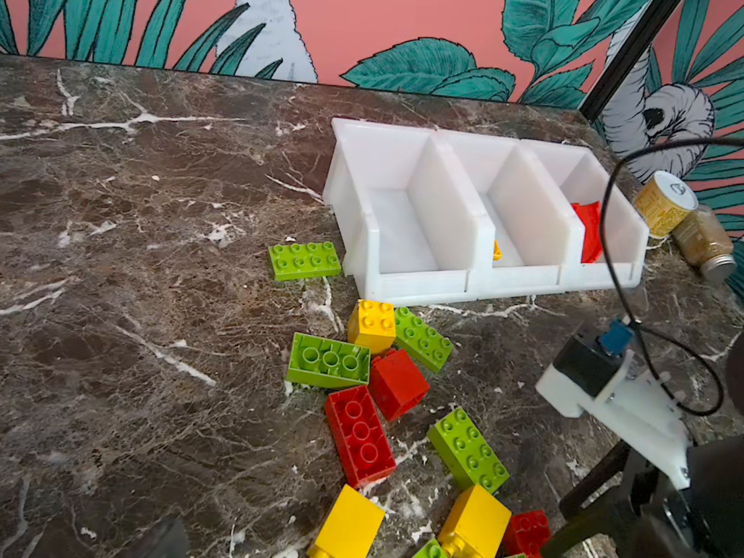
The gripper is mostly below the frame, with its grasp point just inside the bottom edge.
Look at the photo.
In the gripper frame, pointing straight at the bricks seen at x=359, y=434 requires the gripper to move down.
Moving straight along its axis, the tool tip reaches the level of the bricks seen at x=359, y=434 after 19.9 centimetres.
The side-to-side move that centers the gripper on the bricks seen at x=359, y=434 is 2.9 centimetres to the left.
